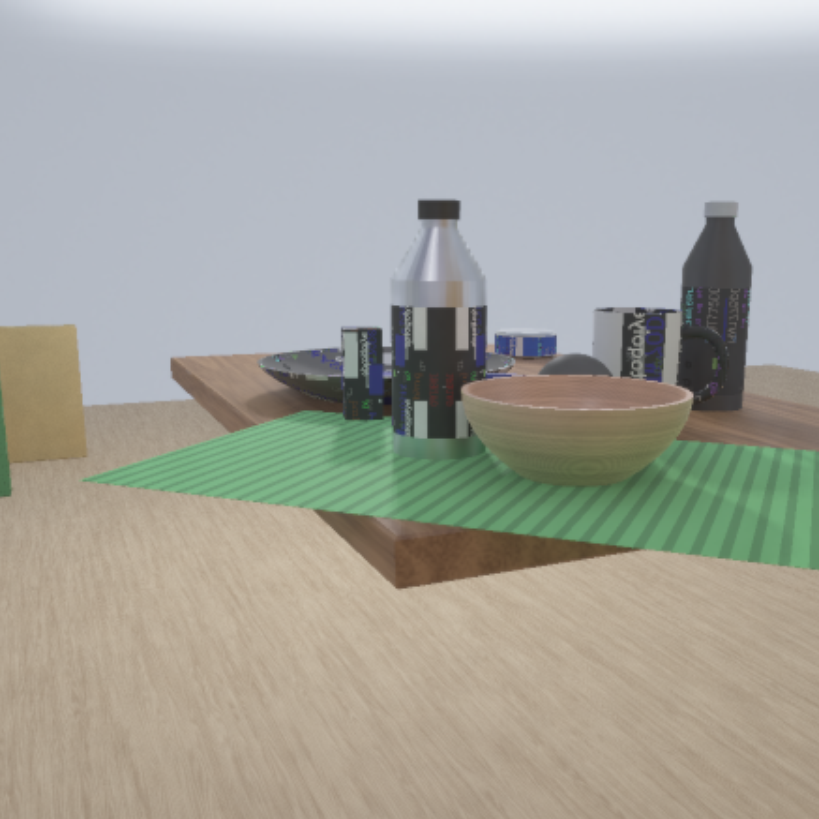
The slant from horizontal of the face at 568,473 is 42 degrees.
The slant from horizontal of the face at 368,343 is 90 degrees.
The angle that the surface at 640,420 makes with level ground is 80 degrees.
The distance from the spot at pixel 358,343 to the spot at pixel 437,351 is 16.2 cm.
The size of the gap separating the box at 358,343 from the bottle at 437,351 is 9.2 cm.
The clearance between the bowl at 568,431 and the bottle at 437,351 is 0.5 cm.
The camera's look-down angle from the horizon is 10 degrees.
